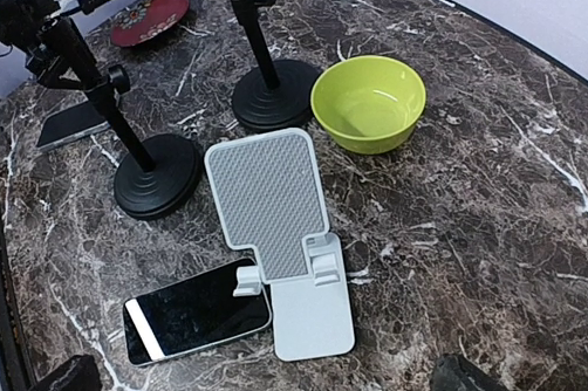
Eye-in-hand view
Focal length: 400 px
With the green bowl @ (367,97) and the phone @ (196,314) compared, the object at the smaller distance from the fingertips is the phone.
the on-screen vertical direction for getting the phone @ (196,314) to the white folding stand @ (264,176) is up
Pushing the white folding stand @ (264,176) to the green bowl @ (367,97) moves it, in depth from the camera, farther
